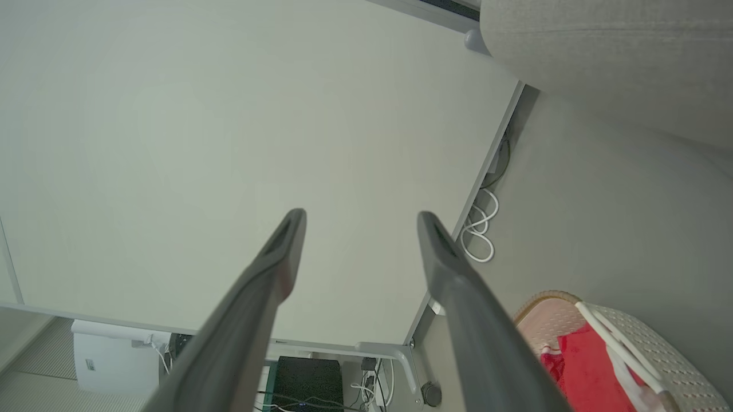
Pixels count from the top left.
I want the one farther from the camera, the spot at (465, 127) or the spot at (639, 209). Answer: the spot at (465, 127)
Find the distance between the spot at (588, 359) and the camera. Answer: approx. 377 mm
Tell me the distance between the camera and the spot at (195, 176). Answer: approx. 654 mm
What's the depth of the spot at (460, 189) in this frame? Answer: approx. 748 mm
